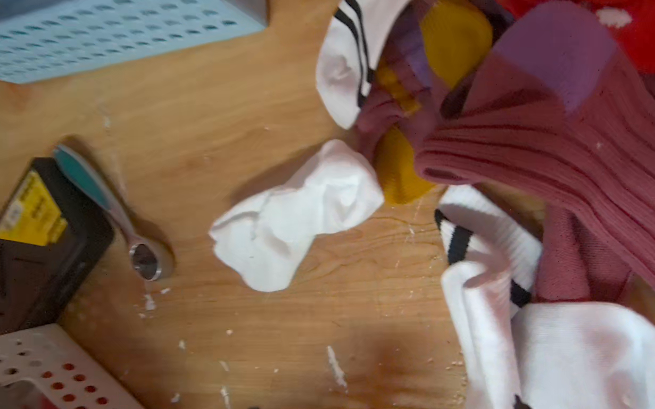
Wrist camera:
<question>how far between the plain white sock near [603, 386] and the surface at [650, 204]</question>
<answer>83 mm</answer>
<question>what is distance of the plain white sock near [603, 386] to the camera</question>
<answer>146 mm</answer>
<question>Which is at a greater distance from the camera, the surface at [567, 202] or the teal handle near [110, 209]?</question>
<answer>the teal handle near [110, 209]</answer>
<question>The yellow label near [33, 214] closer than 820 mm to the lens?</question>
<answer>yes</answer>
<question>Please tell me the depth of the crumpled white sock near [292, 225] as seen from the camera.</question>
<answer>235 mm</answer>
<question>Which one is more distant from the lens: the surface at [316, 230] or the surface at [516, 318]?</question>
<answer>the surface at [316, 230]</answer>
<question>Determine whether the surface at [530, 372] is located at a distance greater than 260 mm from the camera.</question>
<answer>no</answer>
